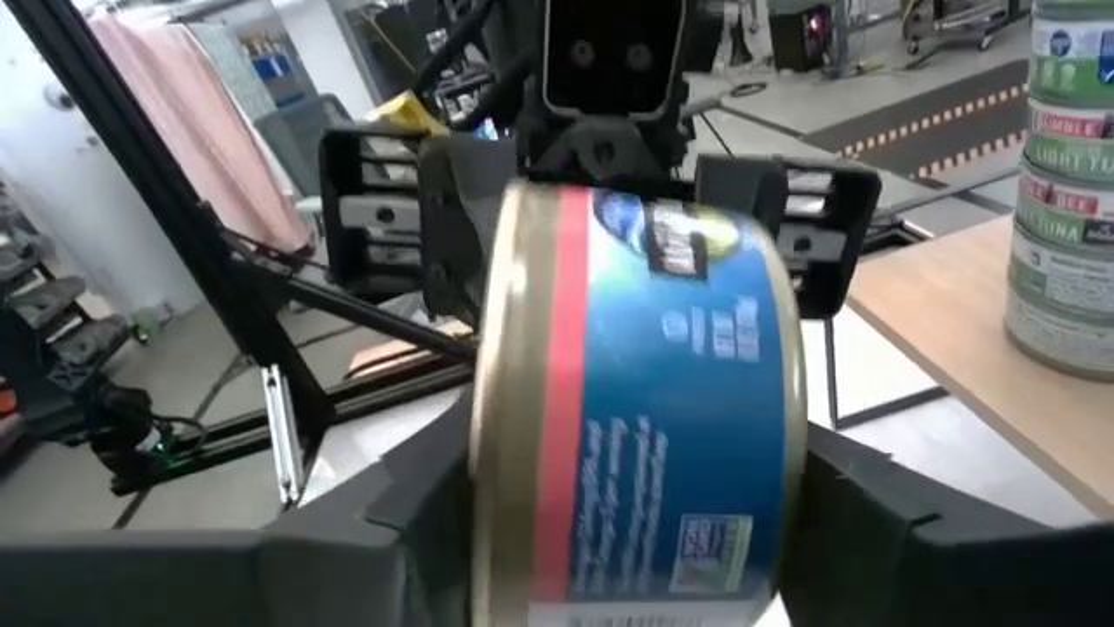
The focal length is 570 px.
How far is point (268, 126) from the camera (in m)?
2.505
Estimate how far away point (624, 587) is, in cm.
7.7
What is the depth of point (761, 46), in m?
5.395
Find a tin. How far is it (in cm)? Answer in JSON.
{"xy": [639, 417], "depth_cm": 7.3}
